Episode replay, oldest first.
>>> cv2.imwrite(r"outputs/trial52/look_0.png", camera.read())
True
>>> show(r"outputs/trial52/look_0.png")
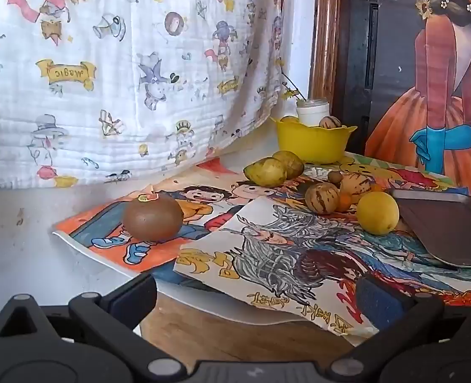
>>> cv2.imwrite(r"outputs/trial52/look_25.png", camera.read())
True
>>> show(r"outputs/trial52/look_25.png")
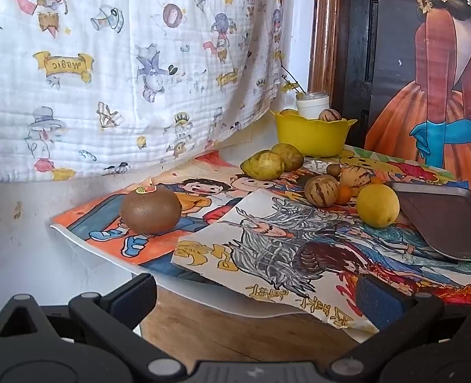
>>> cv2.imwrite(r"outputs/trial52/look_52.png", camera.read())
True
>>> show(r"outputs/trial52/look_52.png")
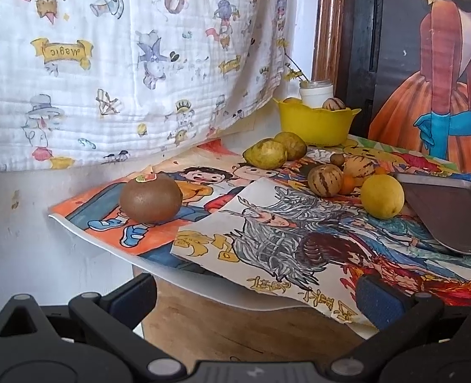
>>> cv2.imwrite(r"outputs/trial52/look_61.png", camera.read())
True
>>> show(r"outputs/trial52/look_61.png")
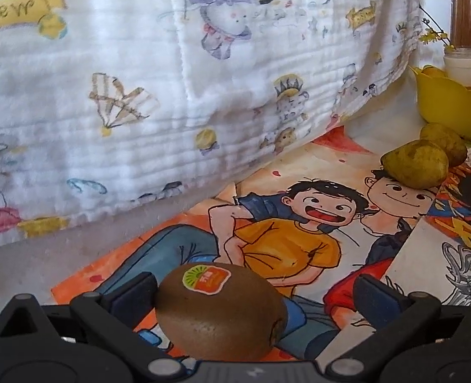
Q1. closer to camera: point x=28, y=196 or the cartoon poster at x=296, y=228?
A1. Point x=28, y=196

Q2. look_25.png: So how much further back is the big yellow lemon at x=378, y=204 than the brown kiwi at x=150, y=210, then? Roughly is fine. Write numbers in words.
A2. Fifty-seven millimetres

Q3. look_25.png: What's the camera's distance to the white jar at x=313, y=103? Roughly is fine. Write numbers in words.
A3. Six hundred ninety-one millimetres

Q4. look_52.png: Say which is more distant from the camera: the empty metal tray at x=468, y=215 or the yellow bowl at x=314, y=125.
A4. The yellow bowl

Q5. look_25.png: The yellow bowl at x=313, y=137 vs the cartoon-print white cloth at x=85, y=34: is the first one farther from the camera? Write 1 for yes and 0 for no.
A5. 1

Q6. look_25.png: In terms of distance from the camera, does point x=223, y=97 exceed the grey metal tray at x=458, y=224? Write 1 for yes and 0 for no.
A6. 1

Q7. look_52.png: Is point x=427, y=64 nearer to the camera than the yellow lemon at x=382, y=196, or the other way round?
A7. The yellow lemon at x=382, y=196

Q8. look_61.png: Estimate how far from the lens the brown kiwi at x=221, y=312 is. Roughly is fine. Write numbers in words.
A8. One hundred twenty-three millimetres

